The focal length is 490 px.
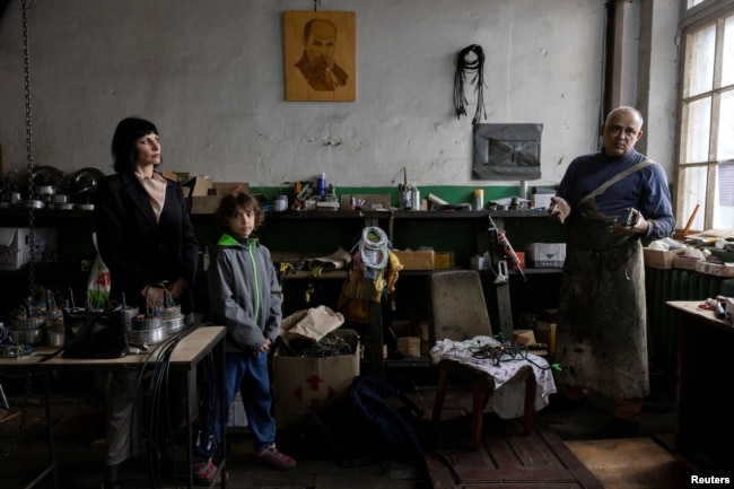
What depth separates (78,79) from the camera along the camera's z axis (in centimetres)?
418

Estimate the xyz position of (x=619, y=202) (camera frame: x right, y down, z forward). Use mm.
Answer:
(1635, -271, 3166)

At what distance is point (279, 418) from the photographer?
324cm

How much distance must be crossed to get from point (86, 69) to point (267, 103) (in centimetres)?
155

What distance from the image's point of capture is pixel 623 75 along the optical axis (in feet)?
14.2

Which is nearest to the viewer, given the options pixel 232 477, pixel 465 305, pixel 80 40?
pixel 232 477

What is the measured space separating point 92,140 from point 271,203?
64.8 inches

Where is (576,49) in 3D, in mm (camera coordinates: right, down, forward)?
(1880, -1754, 4387)

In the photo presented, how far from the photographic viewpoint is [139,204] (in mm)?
2510

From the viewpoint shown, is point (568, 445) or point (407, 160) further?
point (407, 160)

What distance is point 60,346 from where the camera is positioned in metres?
2.00

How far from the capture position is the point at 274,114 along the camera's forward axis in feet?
14.0

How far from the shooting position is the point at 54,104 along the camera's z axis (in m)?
4.18

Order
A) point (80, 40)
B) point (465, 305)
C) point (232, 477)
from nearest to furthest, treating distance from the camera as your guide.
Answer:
point (232, 477)
point (465, 305)
point (80, 40)

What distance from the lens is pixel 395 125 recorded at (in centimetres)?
435

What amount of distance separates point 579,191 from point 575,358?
3.73 ft

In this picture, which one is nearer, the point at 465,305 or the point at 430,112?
the point at 465,305

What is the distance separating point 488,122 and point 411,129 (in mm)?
697

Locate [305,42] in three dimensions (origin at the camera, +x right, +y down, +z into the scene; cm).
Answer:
(-53, -174, 420)

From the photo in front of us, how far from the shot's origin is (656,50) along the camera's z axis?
4.17m

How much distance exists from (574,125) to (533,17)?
3.38 feet

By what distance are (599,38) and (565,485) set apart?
3737 mm

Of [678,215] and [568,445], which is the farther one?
[678,215]
